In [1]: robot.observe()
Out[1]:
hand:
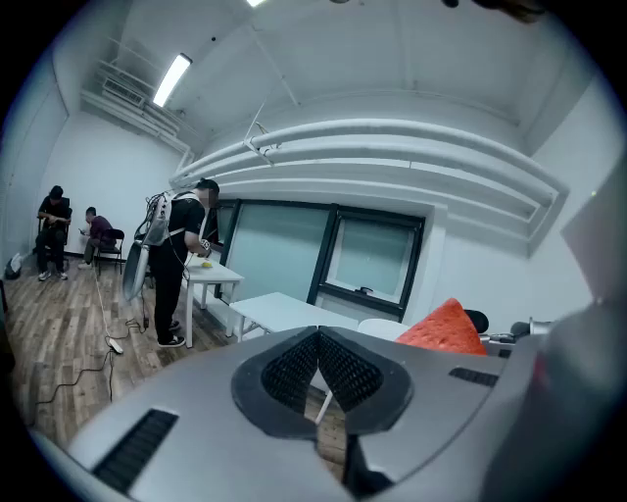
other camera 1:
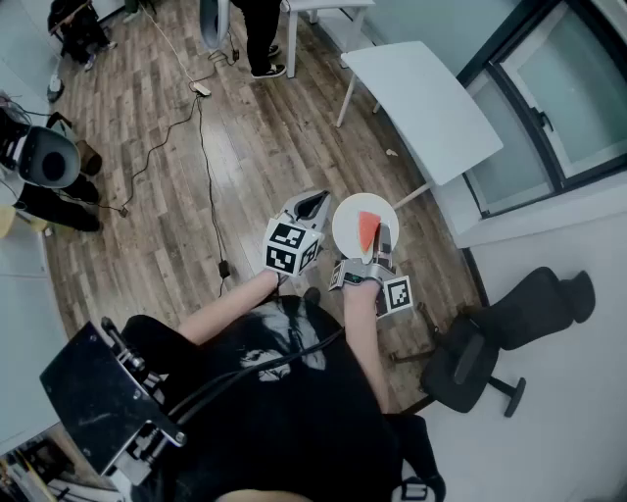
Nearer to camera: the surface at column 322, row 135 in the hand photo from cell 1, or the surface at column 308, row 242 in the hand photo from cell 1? The surface at column 322, row 135 in the hand photo from cell 1 is nearer.
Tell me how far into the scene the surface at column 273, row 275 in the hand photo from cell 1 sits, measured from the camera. It's roughly 1.80 m from the lens.
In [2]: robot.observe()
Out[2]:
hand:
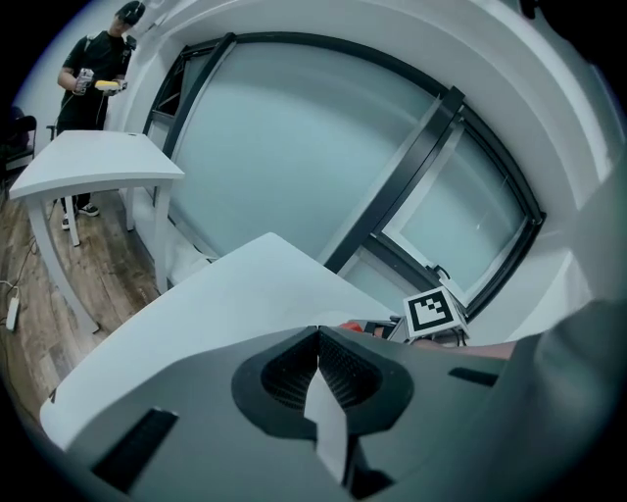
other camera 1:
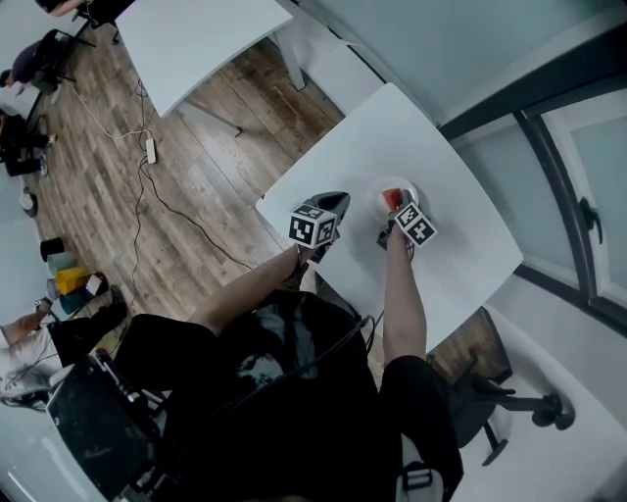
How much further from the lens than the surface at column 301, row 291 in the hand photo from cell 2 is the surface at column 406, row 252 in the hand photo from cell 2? Something like 0.31 m.
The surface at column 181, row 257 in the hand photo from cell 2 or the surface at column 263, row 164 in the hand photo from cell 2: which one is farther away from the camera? The surface at column 181, row 257 in the hand photo from cell 2 is deeper.
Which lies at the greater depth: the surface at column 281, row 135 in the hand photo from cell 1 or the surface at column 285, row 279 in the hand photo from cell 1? The surface at column 285, row 279 in the hand photo from cell 1 is farther.
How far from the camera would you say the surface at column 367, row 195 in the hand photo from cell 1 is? The depth is 1.15 m.
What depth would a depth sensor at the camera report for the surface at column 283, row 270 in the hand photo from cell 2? The depth is 0.36 m.
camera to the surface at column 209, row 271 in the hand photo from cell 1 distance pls Somewhere near 1.31 m.
